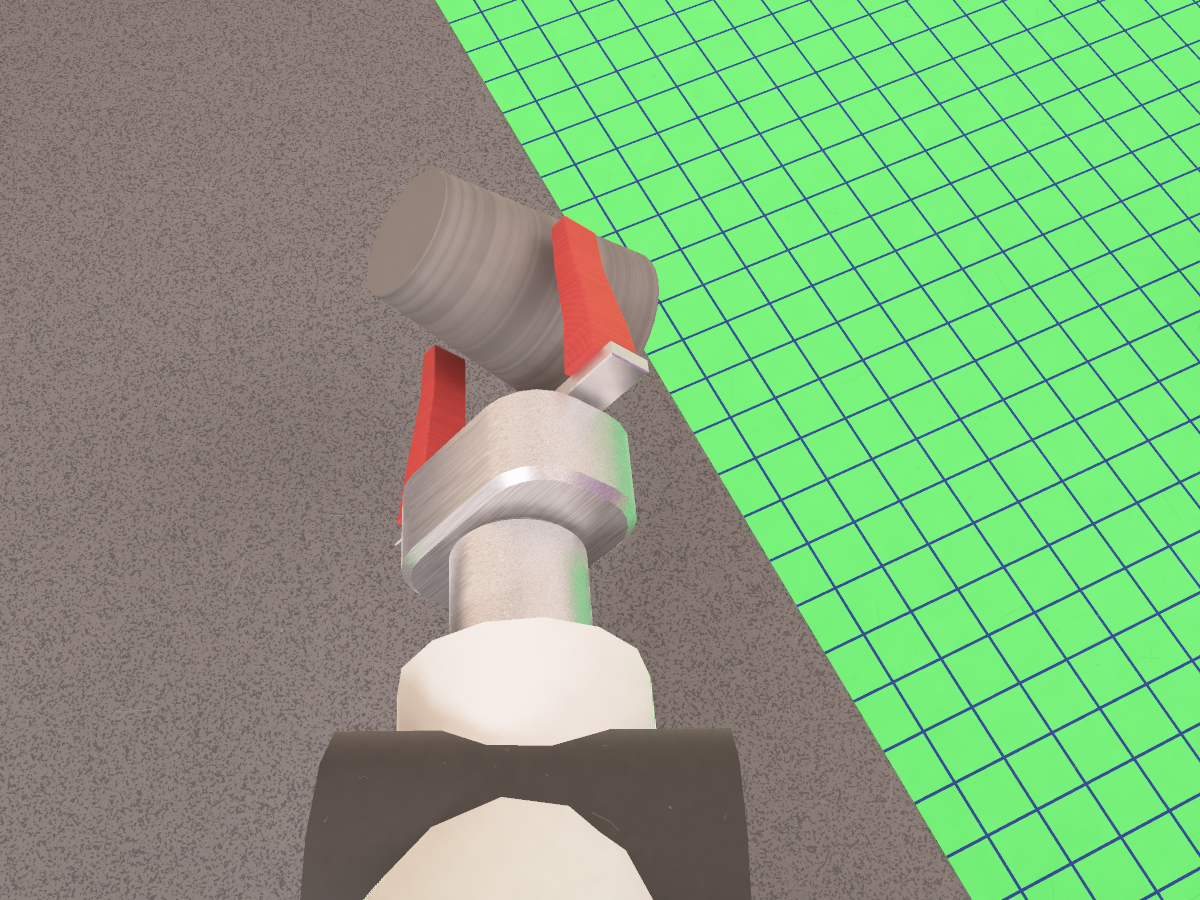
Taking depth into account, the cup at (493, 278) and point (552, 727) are 7 inches apart.
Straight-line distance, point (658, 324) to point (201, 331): 32 inches.
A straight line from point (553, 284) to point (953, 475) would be 37 inches long.
